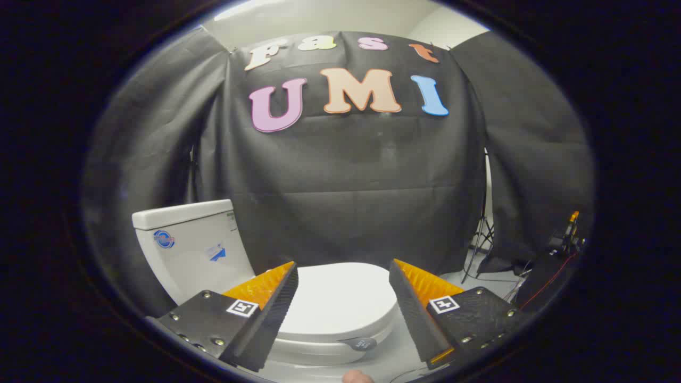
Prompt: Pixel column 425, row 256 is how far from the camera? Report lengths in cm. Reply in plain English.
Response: Depth: 76.5 centimetres.

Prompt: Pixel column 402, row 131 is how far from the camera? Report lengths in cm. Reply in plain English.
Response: Depth: 71.8 centimetres.

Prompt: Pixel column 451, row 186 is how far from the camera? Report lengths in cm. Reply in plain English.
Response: Depth: 72.7 centimetres.

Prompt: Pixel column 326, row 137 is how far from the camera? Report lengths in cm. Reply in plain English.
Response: Depth: 73.2 centimetres.

